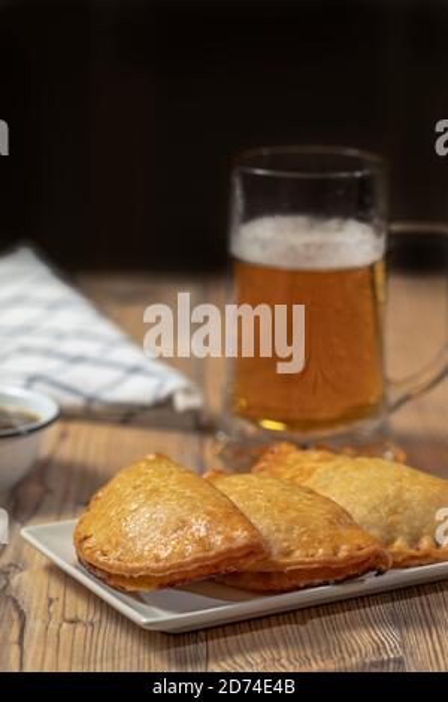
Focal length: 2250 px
For the log: distance between the amber beer at [329, 321] and the glass rim at [311, 150]?

0.1 m

How long is the glass rim at [311, 150]?

0.1 m

Does the amber beer at [329, 321] have a width larger than 0.1 m? Yes or no?

no

